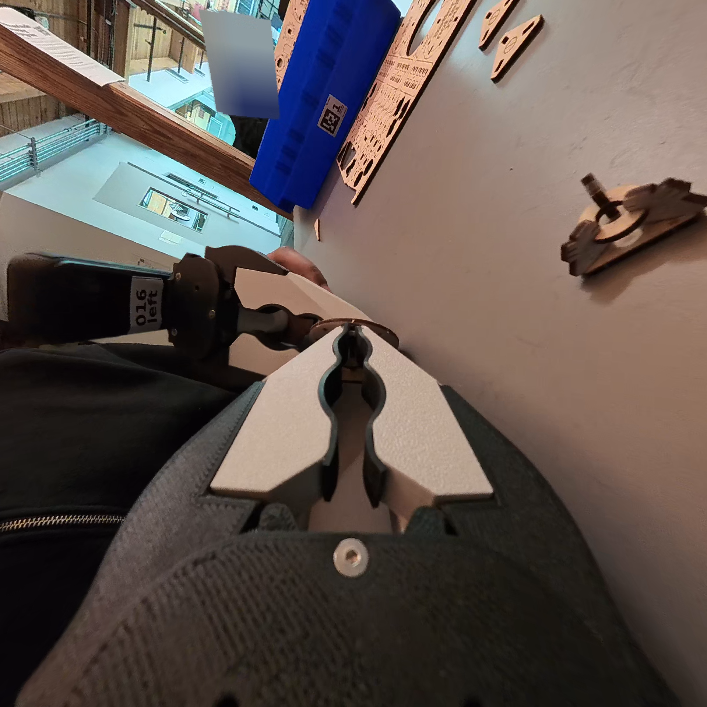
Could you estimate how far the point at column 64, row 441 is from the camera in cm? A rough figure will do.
24cm
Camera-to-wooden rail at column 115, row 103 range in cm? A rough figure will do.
143cm
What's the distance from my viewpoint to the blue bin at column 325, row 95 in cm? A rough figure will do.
40cm
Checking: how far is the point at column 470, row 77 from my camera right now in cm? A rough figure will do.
20cm
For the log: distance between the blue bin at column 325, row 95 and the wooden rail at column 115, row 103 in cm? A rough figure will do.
174cm
